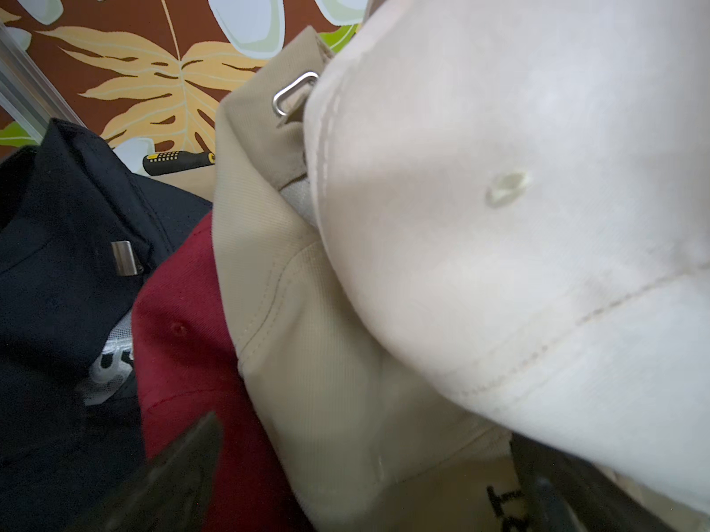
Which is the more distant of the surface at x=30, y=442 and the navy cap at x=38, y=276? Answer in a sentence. Between the surface at x=30, y=442 and the navy cap at x=38, y=276, the one lying at greater depth is the navy cap at x=38, y=276.
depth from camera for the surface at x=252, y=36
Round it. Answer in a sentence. The estimated depth of the surface at x=252, y=36 from the camera is 14in.
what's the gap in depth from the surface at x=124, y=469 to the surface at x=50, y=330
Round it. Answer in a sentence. In this image, the surface at x=50, y=330 is behind the surface at x=124, y=469 by roughly 3in.
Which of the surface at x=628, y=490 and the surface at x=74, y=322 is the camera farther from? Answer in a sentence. Comparing the surface at x=628, y=490 with the surface at x=74, y=322, the object at greater depth is the surface at x=74, y=322.
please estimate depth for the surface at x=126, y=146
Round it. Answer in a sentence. In camera coordinates, the surface at x=126, y=146 has a depth of 17in.
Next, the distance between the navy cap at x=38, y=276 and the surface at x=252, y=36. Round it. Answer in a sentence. The real-world distance between the navy cap at x=38, y=276 and the surface at x=252, y=36 is approximately 12in.
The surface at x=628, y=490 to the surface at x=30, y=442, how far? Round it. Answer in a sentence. Measured point to point, the surface at x=628, y=490 and the surface at x=30, y=442 are 8in apart.
